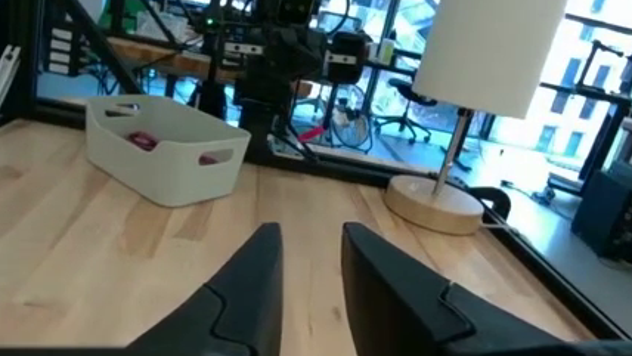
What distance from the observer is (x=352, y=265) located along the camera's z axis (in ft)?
0.32

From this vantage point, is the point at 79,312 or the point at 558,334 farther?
the point at 558,334

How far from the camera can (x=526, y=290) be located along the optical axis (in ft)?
1.88

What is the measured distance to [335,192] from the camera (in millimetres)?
728

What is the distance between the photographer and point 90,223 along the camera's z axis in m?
0.47

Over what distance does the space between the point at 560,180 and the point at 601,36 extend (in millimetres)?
1340

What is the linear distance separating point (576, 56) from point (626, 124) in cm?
85.6

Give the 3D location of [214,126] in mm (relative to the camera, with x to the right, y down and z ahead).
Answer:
(-137, -70, 639)

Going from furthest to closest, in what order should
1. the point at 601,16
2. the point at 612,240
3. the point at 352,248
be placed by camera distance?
the point at 601,16 > the point at 612,240 > the point at 352,248

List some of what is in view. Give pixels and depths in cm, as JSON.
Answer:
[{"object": "white bin", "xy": [169, 146], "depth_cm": 51.1}]

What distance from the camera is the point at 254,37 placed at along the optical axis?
1.939ft

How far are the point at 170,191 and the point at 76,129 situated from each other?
0.28 m

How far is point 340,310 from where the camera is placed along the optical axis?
17.32 inches

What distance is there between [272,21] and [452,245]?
0.37 meters

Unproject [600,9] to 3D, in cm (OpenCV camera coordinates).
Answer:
(241.1, -143.5, 423.0)

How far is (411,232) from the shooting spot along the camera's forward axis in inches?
25.79

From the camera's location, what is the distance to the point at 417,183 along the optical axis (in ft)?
2.46

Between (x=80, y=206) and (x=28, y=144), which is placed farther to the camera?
(x=28, y=144)
